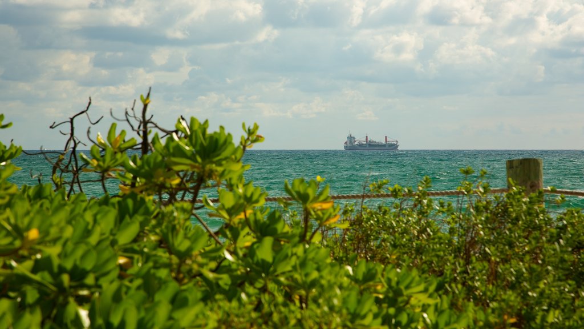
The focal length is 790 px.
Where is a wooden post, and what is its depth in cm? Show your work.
Position in the image: (526, 173)
Endpoints: (507, 165), (543, 181)
Size in the image = √((543 - 507)² + (181 - 165)²) = 39 px
True size ≈ 22.0 cm
Depth = focal length × true size / size in the image = 790 × 22.0 / 39 = 445.6 cm
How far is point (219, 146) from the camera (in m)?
3.97
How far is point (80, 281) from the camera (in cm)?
391.8
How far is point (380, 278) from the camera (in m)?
3.98
